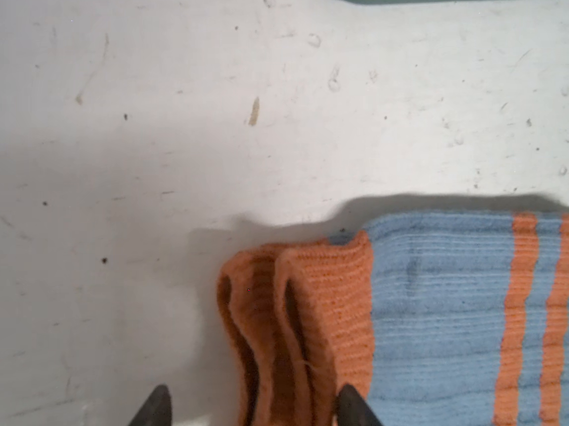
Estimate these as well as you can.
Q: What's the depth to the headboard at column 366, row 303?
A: not in view
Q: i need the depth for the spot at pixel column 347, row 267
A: 10.4 centimeters
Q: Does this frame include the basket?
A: no
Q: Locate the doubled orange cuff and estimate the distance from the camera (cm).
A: column 292, row 333, 9.5 centimeters
